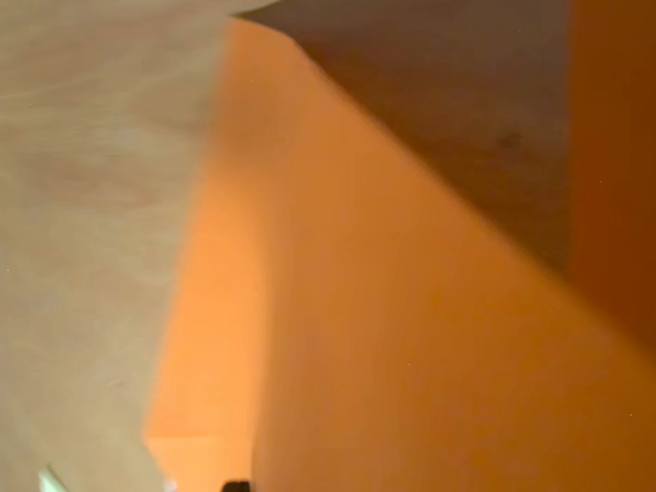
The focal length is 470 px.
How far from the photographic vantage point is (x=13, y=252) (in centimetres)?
33.7

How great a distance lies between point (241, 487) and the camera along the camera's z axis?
87 mm

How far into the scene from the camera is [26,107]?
29.6cm

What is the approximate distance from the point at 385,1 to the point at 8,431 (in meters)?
0.459

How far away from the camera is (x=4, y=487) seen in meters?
0.402

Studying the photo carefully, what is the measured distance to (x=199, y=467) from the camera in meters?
0.199

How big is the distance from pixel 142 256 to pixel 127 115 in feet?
0.212

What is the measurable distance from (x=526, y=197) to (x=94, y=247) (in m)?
0.219

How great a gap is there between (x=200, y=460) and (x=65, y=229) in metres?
0.164

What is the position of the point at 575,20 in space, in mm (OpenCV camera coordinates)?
(48, -43, 106)

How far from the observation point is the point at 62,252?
0.274 metres

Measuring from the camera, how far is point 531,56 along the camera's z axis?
11.1 cm

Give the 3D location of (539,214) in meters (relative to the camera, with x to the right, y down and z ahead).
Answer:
(0.044, -0.006, 0.113)

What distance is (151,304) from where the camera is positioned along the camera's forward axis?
0.212m

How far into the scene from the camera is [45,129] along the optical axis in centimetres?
27.9

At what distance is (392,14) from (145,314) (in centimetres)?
16.3

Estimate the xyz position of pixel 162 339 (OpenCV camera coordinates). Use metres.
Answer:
(-0.079, 0.041, 0.209)
